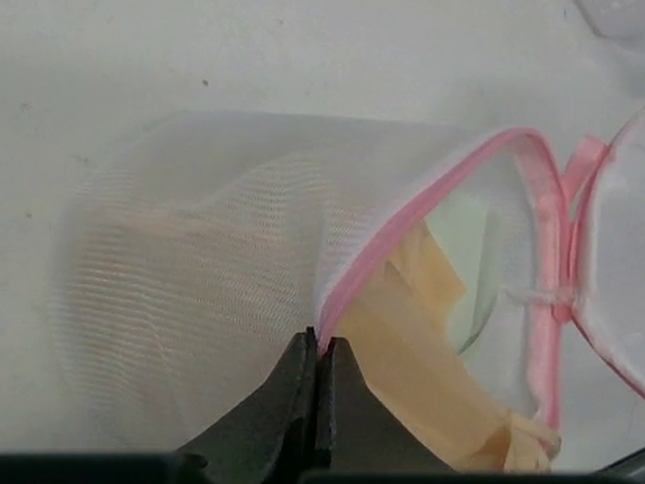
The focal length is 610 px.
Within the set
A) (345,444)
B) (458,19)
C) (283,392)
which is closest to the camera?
(345,444)

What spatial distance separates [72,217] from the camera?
0.28 m

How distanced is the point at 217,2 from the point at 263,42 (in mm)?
31

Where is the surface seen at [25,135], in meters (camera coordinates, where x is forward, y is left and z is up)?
(0.274, 0.129, 0.046)

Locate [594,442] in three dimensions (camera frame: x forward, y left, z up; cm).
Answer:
(45.8, -21.2, -15.6)

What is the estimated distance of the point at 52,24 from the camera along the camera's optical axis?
0.942 feet

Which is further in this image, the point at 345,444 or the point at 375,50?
the point at 375,50

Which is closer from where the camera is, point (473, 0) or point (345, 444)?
point (345, 444)

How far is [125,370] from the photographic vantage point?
27.4 centimetres

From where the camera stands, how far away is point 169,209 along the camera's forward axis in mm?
292

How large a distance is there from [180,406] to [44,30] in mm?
181

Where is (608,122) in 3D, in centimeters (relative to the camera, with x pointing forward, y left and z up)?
(52.8, -25.0, 10.4)

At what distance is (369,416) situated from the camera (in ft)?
0.30

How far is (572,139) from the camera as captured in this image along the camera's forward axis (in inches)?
19.46

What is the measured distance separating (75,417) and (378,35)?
0.28 meters

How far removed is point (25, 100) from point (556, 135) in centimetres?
38.1

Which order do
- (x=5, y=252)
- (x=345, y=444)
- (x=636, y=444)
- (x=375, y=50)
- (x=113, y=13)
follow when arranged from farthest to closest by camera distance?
1. (x=636, y=444)
2. (x=375, y=50)
3. (x=113, y=13)
4. (x=5, y=252)
5. (x=345, y=444)

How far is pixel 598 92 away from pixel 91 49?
1.378 ft

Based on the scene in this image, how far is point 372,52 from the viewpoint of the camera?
1.277 ft

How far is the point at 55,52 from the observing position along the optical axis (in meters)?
0.29

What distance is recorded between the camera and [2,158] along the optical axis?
0.27 meters

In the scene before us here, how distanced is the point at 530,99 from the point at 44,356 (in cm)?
38.4
